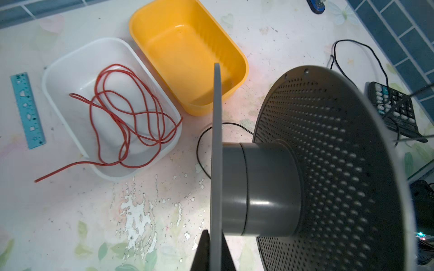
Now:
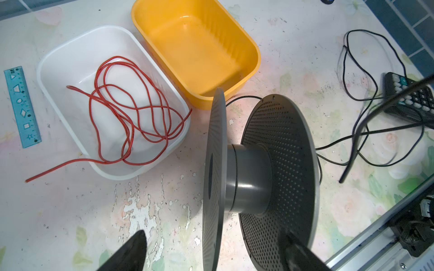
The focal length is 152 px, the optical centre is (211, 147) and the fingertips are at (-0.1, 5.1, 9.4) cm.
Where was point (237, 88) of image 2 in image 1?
[229, 95]
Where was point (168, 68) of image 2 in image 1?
[161, 77]
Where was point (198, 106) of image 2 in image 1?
[189, 112]
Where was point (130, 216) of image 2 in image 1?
[126, 212]
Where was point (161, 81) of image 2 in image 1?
[156, 89]
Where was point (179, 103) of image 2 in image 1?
[172, 110]
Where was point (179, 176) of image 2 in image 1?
[172, 176]
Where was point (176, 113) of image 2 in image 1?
[170, 119]
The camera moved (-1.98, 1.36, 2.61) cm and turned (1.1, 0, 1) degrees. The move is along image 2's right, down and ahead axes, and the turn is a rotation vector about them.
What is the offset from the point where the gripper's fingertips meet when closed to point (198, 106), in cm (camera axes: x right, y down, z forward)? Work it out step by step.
In image 1: (189, 112)
Lens distortion: small
Without the rotation = (189, 112) rotated by (-1.1, 0, -1) degrees = (189, 115)
Shift in x = 189 - 198 = -9 px, too small to triangulate
Depth by eye ~ 30.6 cm
Right of the camera ~ -2.7 cm
Down from the camera ~ -7.8 cm
From the fingertips = (right, down, depth) - fingertips = (-2.7, -7.8, 30.6) - (-0.1, 5.1, 9.4) = (-2.6, -12.9, 21.2) cm
Between the fingers? no
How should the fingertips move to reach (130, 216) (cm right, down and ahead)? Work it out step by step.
In image 1: (126, 212)
Lens distortion: small
Without the rotation = (126, 212) rotated by (-1.1, 0, -1) degrees = (126, 217)
Shift in x = 126 - 130 = -4 px, too small to triangulate
Depth by eye ~ 26.9 cm
Right of the camera ~ -14.3 cm
Down from the camera ~ 11.3 cm
From the fingertips = (right, down, depth) - fingertips = (-14.3, 11.3, 26.9) - (-0.1, 5.1, 9.4) = (-14.2, 6.2, 17.5) cm
Between the fingers? no
